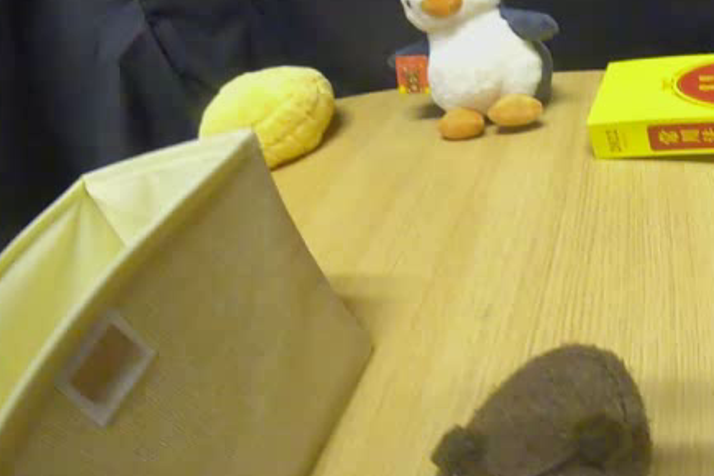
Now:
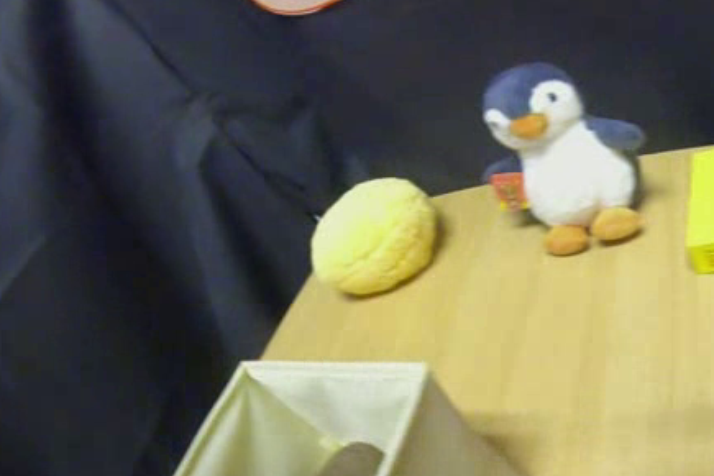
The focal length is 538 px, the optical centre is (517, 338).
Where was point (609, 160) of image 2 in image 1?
[519, 48]
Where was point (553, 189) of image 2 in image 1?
[456, 72]
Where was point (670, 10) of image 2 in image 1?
out of view
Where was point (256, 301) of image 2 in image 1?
hidden
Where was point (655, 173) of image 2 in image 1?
[568, 83]
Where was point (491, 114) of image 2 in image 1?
out of view
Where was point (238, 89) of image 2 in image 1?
out of view
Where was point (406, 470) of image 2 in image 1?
[199, 230]
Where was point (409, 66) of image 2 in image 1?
out of view
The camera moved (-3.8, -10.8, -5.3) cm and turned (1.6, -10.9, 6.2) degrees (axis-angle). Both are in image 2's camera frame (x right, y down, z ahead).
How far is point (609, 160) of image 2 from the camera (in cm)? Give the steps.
Match in image 1: (519, 48)
Lens distortion: too large to triangulate
Estimated depth ≈ 51.3 cm
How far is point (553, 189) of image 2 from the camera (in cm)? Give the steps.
Match in image 1: (456, 72)
Lens distortion: too large to triangulate
Estimated depth ≈ 53.1 cm
